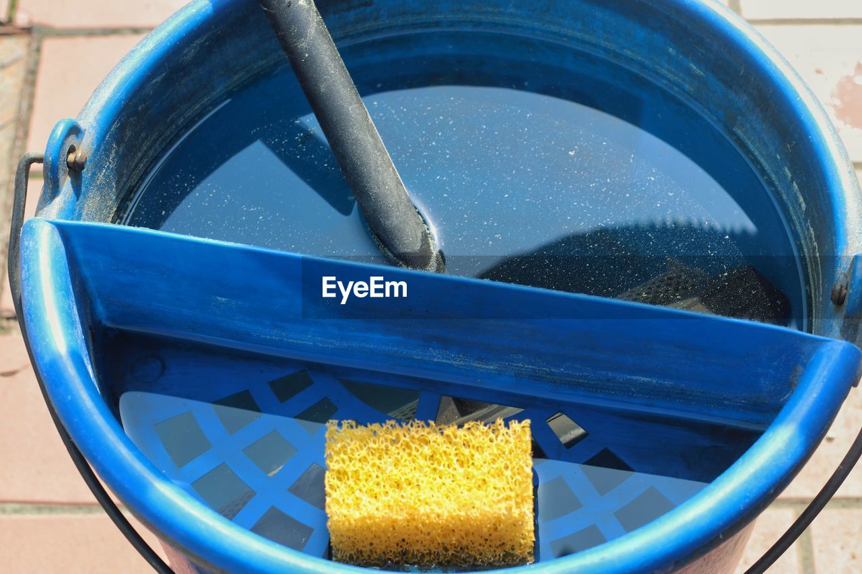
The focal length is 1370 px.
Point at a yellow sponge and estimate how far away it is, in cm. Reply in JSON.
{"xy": [429, 494], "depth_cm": 55.1}
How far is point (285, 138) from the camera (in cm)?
67.6
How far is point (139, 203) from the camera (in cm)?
65.9
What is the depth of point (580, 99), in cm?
68.1
